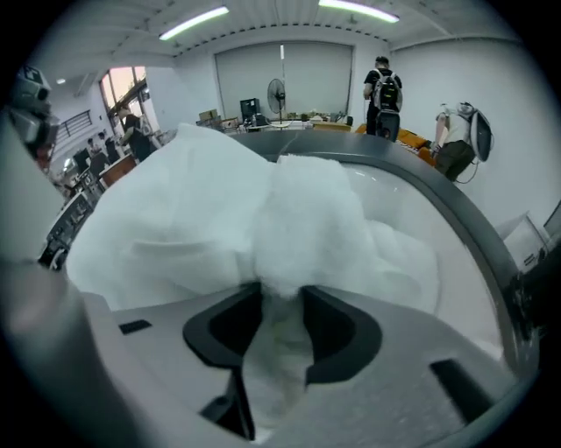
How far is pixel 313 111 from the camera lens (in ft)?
9.940

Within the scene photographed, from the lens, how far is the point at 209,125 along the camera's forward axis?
102.18 inches

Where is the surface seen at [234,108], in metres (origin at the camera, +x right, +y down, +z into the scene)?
(-1.332, -3.236, 3.077)

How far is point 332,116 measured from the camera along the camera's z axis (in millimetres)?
2987

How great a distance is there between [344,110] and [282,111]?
72.58 inches

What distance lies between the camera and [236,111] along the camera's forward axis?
10.319 feet

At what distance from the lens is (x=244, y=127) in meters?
2.584

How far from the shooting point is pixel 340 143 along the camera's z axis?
7.91 inches

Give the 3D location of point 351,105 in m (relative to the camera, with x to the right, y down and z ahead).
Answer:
(1.915, -3.030, 2.582)

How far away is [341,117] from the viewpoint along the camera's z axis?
2875 millimetres

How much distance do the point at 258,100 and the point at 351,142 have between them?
12.326 ft

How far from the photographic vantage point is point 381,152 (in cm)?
17.9

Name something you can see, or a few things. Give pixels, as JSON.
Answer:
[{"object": "sink basin", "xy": [465, 255]}]

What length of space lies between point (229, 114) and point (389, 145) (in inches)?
179.91
